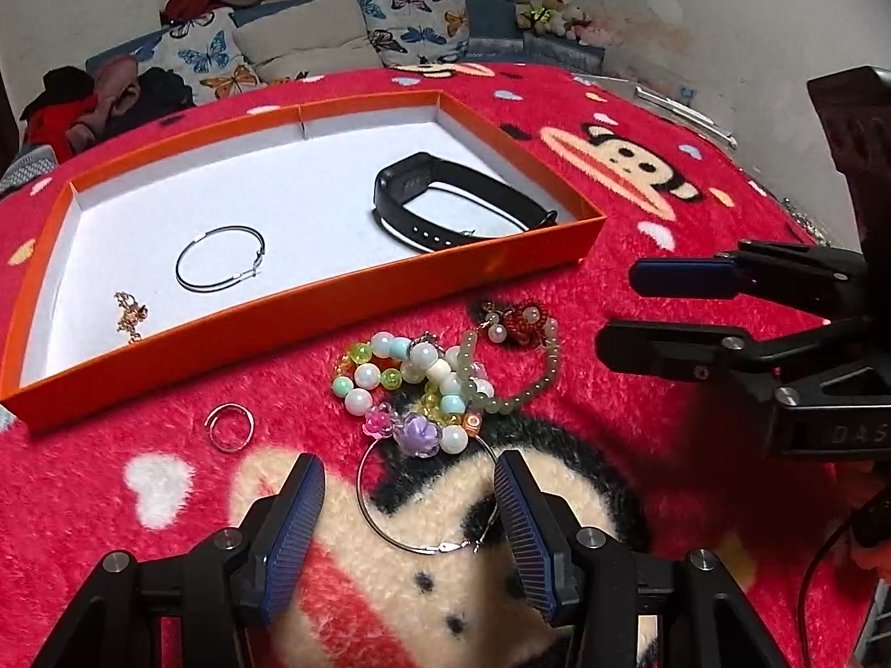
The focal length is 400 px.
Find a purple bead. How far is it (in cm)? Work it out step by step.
Location: (416, 436)
Edge pixels: (403, 421), (433, 455)
Apparent span = sqrt((433 - 403)**2 + (455 - 421)**2) = 45 px
Actual span ~ 1.5 cm
Distance from the camera = focal length * actual span / apparent span = 400 * 1.5 / 45 = 13.3 cm
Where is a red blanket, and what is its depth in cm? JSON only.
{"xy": [391, 648], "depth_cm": 9.7}
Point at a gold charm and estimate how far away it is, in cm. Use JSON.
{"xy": [134, 312], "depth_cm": 16.2}
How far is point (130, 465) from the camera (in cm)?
12.3
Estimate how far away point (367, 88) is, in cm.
34.8
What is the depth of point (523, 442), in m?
0.140
